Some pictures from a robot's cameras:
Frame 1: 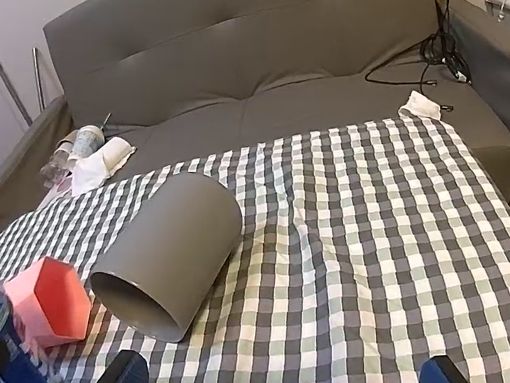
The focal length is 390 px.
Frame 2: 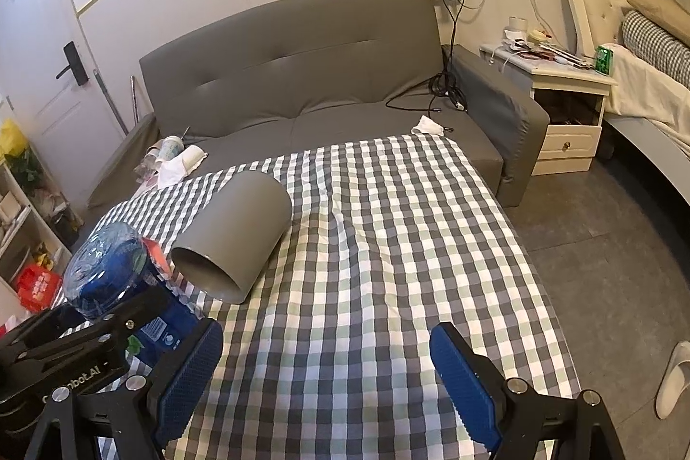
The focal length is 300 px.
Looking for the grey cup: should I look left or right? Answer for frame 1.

left

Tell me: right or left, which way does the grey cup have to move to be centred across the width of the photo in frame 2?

right

